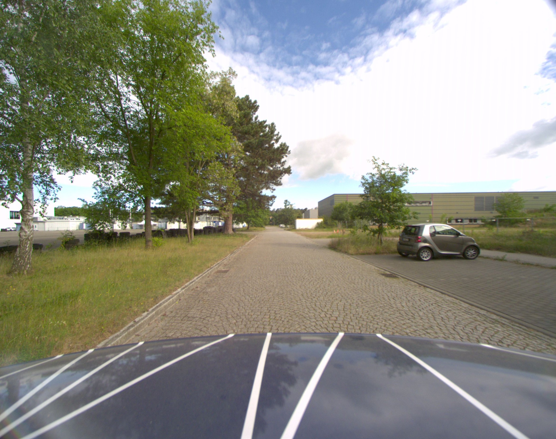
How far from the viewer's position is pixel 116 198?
1066 cm

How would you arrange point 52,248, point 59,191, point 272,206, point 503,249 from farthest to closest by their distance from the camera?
point 272,206
point 503,249
point 52,248
point 59,191

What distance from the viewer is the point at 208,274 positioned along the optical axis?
23.0 feet

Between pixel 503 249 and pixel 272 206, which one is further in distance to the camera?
pixel 272 206

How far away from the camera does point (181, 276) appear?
598 centimetres

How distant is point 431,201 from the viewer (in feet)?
215

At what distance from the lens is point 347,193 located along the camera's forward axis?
213 ft

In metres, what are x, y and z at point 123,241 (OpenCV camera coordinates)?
(-8.87, 1.25, 11.79)

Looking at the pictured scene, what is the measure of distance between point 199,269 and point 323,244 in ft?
40.1

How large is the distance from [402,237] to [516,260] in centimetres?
417

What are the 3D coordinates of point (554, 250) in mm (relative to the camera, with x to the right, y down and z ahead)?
(11384, 1298, 9253)

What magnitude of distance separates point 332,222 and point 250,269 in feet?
143

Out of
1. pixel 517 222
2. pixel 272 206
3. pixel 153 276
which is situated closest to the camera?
pixel 153 276

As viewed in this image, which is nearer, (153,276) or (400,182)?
(153,276)

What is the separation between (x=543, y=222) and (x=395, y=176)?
58.3m

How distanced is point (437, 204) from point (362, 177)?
67178 mm

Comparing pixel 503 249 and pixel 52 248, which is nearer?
pixel 52 248

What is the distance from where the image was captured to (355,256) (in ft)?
36.7

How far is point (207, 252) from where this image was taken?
10.8m

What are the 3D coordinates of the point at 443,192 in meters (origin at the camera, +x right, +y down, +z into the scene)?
(48.91, -7.78, 65.55)

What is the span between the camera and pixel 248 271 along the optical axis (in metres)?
7.90

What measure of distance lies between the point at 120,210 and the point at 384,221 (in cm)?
1499

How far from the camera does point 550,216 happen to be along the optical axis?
1872 inches
